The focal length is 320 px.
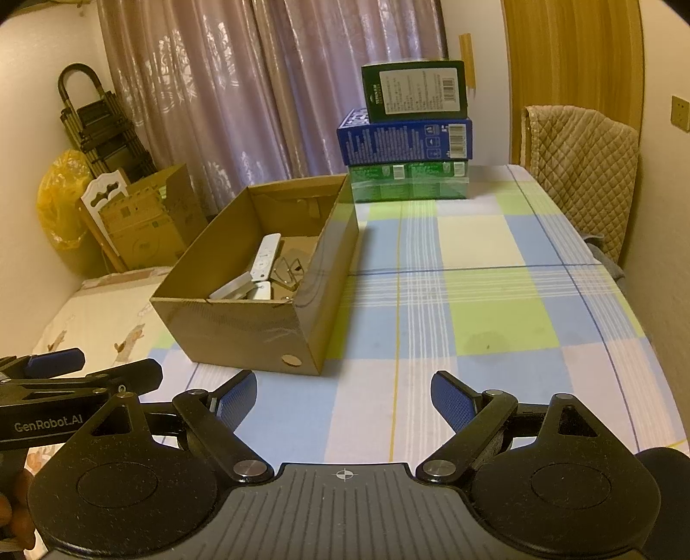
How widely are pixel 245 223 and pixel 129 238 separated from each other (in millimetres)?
996

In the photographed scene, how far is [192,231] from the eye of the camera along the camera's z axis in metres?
1.311

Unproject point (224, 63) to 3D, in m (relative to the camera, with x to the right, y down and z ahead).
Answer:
(-0.625, -1.234, 1.287)

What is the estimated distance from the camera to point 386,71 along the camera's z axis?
50.8 cm

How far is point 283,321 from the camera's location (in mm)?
338

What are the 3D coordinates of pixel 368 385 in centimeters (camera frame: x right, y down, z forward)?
(3.0, 10.6, 38.1)

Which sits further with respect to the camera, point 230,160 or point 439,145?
point 230,160

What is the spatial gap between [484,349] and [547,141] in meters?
0.663

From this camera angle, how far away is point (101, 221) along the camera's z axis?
116.3 cm

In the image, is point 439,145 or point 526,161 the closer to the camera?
point 439,145

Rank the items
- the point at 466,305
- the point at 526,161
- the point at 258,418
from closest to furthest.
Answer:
the point at 258,418
the point at 466,305
the point at 526,161

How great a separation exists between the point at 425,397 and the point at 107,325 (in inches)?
49.21

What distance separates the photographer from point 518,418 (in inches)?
3.10

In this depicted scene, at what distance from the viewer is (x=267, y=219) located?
648 millimetres

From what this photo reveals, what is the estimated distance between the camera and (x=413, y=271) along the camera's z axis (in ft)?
1.722

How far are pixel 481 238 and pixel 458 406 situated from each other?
0.529 meters

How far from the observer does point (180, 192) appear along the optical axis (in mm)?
1212
